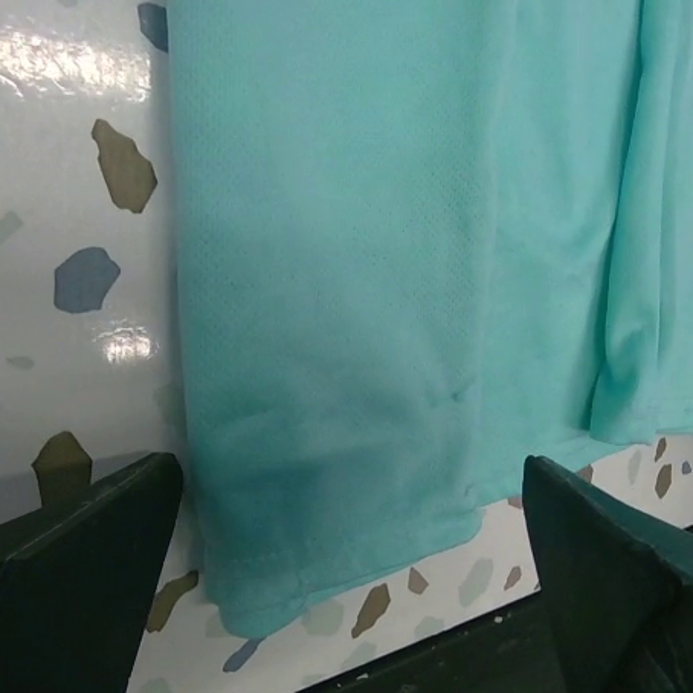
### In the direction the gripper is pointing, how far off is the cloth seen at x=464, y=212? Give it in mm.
78

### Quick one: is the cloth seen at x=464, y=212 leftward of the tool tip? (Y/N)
N

